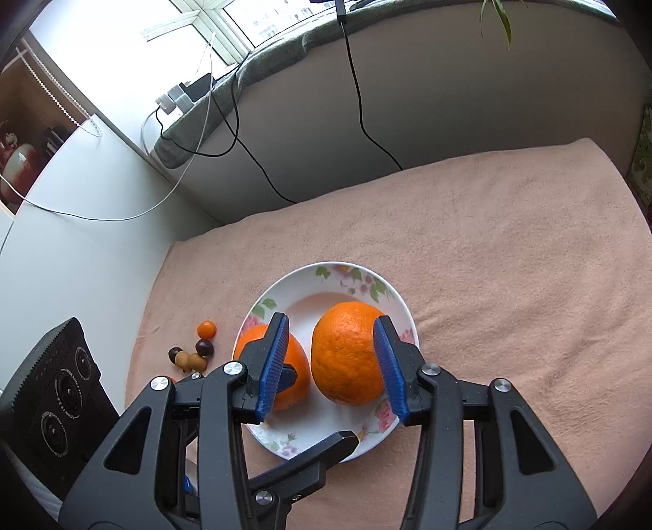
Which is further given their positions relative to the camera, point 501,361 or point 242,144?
point 242,144

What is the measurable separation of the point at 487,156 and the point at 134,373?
69.9cm

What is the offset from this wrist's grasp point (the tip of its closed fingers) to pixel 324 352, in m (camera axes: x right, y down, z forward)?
(-0.003, 0.020, 0.014)

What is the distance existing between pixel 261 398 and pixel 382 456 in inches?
5.90

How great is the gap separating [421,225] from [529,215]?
115 mm

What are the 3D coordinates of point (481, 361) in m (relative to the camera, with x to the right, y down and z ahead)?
(0.115, 0.078, 0.151)

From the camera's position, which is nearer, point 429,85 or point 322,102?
point 429,85

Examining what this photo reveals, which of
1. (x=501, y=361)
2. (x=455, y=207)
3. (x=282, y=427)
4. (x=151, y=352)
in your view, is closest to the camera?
(x=501, y=361)

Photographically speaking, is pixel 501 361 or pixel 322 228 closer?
pixel 501 361

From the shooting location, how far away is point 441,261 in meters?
0.210

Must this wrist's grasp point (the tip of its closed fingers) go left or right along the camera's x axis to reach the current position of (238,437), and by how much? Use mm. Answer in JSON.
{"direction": "left", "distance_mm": 24}

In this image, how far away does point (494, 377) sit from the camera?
0.455 ft

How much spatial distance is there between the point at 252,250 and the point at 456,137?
378mm

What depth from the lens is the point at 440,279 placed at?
0.663 ft

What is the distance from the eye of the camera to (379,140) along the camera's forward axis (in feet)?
1.253

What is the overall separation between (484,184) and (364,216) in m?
0.142

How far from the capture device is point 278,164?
17.90 inches

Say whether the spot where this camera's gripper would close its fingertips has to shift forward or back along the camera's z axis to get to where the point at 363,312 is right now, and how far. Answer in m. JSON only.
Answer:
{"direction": "forward", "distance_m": 0.026}

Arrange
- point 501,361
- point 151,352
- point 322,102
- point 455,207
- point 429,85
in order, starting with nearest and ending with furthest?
point 501,361, point 455,207, point 429,85, point 322,102, point 151,352

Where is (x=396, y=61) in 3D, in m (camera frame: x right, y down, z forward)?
(0.097, -0.276, 0.264)

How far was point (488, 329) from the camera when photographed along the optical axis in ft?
0.524

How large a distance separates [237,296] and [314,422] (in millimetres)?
198

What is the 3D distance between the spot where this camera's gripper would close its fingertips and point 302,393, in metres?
0.091

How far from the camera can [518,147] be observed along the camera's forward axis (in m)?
0.329

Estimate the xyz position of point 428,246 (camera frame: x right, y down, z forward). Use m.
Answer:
(0.096, -0.011, 0.224)

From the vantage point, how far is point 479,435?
54 mm

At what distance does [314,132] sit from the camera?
385mm
